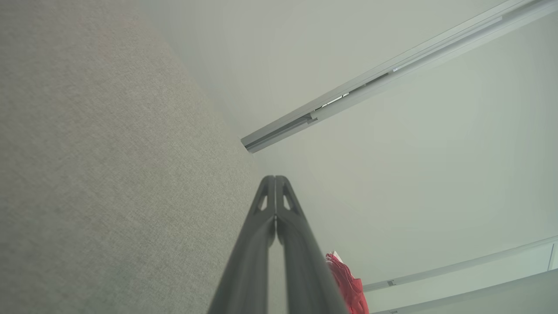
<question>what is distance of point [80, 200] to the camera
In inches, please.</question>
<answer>The depth is 5.5 in.</answer>
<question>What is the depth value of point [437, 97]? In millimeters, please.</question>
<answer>628 mm.</answer>
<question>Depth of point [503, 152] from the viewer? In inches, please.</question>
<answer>Approximately 27.5 in.</answer>
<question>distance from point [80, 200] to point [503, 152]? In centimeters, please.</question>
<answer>~106.6 cm</answer>
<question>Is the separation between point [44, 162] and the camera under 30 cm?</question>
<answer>yes</answer>
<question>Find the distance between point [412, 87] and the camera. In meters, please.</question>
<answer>Close to 0.622 m.</answer>
